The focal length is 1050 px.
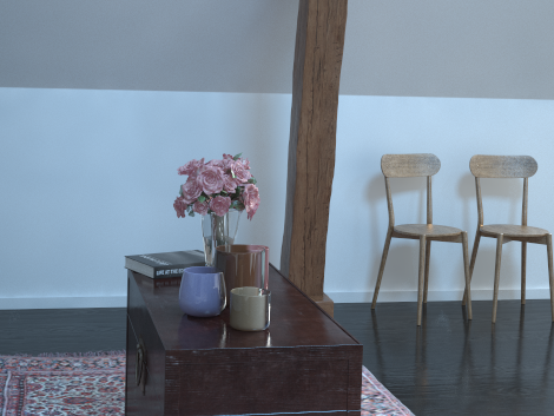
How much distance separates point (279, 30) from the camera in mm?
4366

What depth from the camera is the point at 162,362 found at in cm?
224

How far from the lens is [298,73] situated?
4.05 metres

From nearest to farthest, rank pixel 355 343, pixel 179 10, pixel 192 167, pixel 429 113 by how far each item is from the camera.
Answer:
pixel 355 343 < pixel 192 167 < pixel 179 10 < pixel 429 113

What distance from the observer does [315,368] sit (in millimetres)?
2252

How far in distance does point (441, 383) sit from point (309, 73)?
1.24 m

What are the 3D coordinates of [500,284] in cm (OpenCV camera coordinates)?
(106, 36, 501)

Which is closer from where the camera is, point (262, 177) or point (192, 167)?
point (192, 167)

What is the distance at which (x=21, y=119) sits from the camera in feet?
14.5

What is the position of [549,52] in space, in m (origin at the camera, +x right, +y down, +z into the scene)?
(1.23, -0.70, 4.71)

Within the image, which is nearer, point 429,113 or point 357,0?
point 357,0

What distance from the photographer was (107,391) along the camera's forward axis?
3443 mm

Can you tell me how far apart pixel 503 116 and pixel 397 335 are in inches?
49.5

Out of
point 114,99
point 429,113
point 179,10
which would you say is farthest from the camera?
point 429,113

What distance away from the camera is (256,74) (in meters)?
4.54

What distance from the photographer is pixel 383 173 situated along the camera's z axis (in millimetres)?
4615

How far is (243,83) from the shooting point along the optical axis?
4.56m

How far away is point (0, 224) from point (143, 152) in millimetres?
678

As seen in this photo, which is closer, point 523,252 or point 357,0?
point 357,0

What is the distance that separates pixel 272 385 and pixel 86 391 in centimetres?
136

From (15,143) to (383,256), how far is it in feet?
5.51

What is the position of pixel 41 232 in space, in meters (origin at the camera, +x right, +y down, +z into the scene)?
(-1.01, 0.11, 4.50)

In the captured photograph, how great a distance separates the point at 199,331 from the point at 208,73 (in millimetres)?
2315
